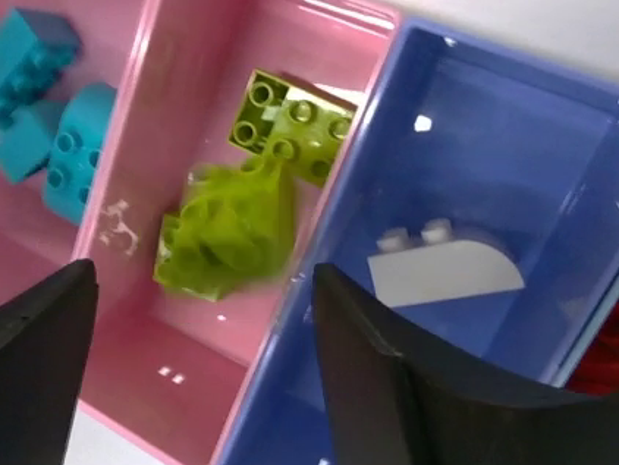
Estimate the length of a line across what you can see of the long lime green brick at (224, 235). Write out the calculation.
Actual span ≈ 4.0 cm
Edge pixels: (224, 167), (224, 295)
Span in the image = 295 - 167 = 128 px
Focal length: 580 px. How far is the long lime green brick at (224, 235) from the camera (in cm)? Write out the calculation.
Depth = focal length * actual span / span in the image = 580 * 4.0 / 128 = 18.1 cm
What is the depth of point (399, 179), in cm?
22.5
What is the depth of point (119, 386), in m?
0.23
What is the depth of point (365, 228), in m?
0.23
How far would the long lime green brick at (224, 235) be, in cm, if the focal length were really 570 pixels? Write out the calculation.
Depth = focal length * actual span / span in the image = 570 * 4.0 / 128 = 17.8 cm
